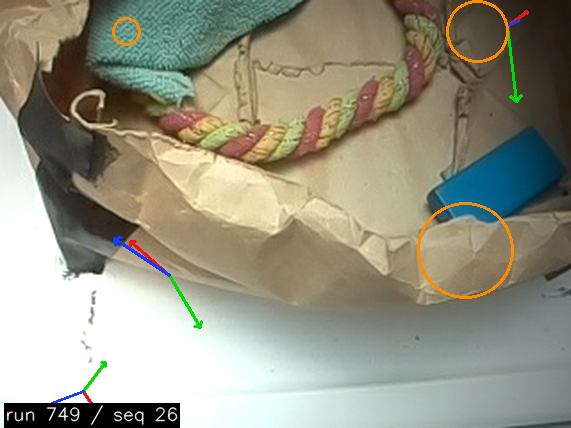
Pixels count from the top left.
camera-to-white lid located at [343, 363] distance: 11.0 inches.
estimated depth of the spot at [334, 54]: 12.7 inches.
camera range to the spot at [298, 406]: 10.9 inches.
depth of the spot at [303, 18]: 12.9 inches.
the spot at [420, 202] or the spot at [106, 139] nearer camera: The spot at [106, 139].
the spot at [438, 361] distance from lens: 11.1 inches.
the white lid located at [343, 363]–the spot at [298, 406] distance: 1.2 inches.
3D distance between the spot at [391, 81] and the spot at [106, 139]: 6.6 inches.
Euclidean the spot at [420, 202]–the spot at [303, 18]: 4.6 inches.
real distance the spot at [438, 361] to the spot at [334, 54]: 6.6 inches.
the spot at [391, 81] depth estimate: 12.2 inches.
